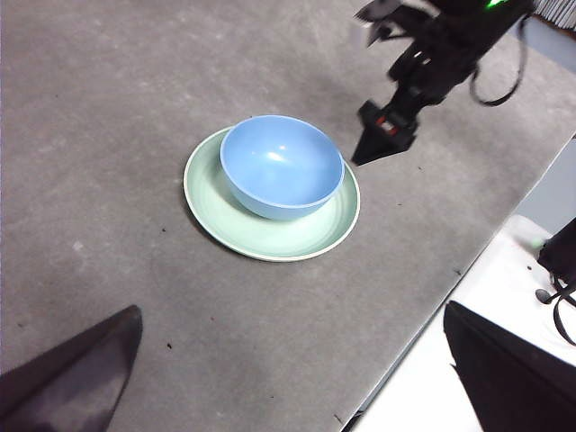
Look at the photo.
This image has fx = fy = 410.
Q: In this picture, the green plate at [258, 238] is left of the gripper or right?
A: left
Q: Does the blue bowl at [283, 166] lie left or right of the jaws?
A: left
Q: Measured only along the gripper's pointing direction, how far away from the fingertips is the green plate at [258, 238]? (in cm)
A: roughly 29.3 cm
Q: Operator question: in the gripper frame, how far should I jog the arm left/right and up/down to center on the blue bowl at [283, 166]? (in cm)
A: left by 1.5 cm, down by 4.5 cm
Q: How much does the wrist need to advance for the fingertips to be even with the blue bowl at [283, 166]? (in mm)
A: roughly 380 mm
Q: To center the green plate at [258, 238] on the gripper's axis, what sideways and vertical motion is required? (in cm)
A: left by 3.9 cm, down by 10.2 cm
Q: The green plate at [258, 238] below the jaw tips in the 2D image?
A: no
